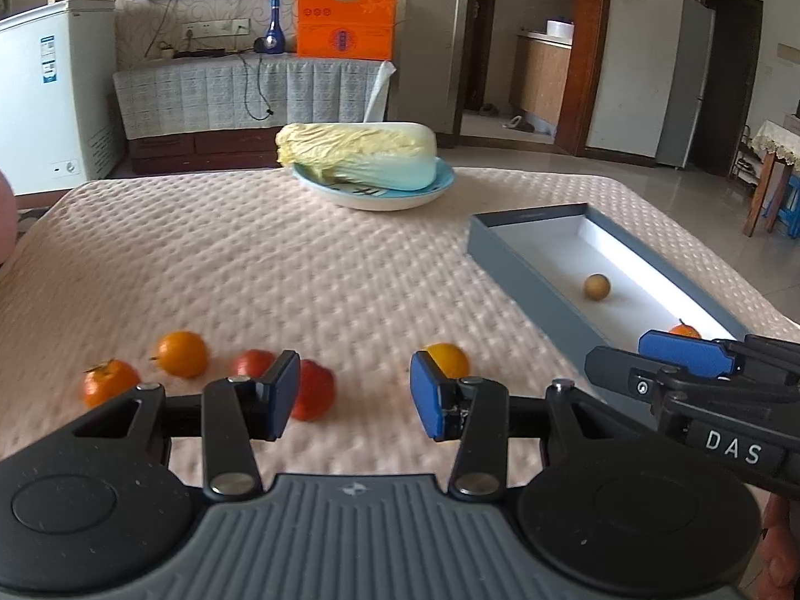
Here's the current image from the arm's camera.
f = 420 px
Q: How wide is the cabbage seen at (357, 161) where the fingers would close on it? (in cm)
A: The true width of the cabbage seen at (357, 161) is 7.3 cm.
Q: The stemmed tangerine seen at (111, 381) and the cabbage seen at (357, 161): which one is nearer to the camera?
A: For the stemmed tangerine seen at (111, 381) versus the cabbage seen at (357, 161), closer to the camera is the stemmed tangerine.
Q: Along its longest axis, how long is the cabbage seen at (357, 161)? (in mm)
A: End to end, the cabbage seen at (357, 161) spans about 192 mm.
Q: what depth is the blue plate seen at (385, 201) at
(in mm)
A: The range from the camera to the blue plate seen at (385, 201) is 432 mm.
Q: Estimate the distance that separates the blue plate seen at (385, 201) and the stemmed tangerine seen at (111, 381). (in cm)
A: From the blue plate seen at (385, 201) to the stemmed tangerine seen at (111, 381) it is 31.6 cm.
